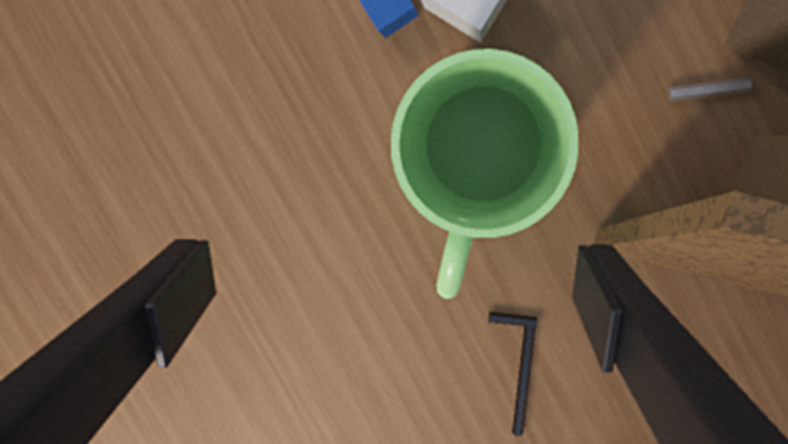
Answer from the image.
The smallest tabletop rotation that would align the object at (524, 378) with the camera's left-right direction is 85°.
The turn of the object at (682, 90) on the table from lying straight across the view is 7°.
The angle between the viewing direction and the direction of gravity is 11°.
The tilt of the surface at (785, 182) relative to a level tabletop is 90°.
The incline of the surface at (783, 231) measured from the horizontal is 12°.
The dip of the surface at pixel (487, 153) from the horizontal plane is 0°.
